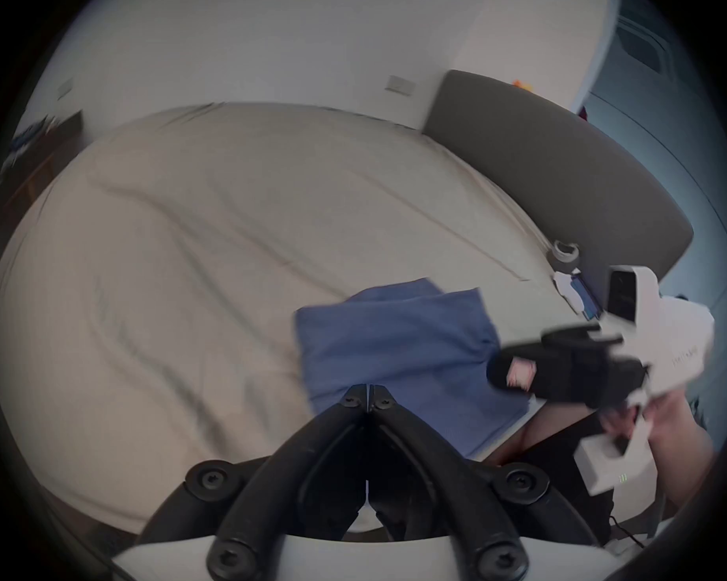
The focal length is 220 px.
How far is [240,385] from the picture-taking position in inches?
6.40

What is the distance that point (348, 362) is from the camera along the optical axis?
0.195 metres

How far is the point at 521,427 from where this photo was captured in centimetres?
20.0

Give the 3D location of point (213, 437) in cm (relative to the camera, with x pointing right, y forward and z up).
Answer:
(-12.1, 12.8, -11.8)

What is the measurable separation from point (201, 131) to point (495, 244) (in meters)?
0.908

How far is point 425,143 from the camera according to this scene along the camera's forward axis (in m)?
0.945

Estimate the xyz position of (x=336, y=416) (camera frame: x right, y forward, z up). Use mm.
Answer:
(-11, 77, -48)

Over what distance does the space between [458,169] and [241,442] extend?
3.411 ft

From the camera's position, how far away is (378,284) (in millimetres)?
276

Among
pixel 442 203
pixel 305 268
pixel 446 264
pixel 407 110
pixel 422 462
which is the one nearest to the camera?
pixel 422 462

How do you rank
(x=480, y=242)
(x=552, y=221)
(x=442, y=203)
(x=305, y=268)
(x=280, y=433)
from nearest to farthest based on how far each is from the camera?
(x=280, y=433)
(x=305, y=268)
(x=480, y=242)
(x=442, y=203)
(x=552, y=221)

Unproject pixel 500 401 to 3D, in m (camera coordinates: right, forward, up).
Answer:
(0.155, 0.204, -0.128)

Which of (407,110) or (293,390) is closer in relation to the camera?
(293,390)

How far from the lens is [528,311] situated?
1.123 feet

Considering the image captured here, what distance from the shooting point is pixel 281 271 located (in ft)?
0.812

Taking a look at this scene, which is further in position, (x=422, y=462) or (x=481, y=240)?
(x=481, y=240)

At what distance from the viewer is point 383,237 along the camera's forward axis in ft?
1.111

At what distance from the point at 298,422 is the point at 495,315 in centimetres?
30.4

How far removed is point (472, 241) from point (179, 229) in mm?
512

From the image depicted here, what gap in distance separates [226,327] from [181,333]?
49 mm

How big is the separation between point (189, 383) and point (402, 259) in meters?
0.297

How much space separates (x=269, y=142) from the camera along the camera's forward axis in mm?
477
